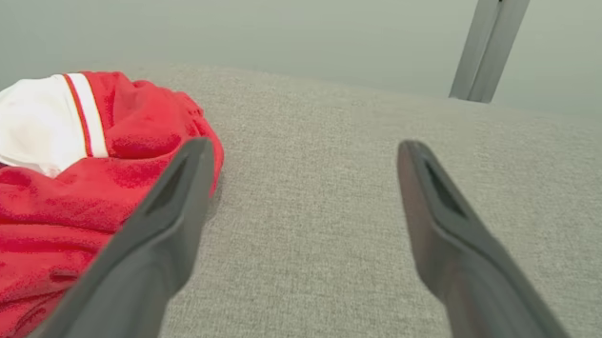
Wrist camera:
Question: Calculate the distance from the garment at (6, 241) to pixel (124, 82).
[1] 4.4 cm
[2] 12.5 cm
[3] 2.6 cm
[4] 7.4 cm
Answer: 2

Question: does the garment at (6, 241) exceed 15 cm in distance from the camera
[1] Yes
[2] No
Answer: 1

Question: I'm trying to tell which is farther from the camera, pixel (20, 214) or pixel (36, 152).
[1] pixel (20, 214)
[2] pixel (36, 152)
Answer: 2

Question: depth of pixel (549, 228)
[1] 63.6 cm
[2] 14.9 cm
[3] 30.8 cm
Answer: 3

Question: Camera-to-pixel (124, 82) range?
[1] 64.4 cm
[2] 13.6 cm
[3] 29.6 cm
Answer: 3

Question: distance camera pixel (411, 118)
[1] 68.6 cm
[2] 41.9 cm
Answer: 2

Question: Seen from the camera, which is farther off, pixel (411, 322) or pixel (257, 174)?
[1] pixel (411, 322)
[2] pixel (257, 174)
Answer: 2

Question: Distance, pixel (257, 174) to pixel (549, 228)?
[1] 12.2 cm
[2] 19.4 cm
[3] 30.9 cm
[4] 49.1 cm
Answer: 2

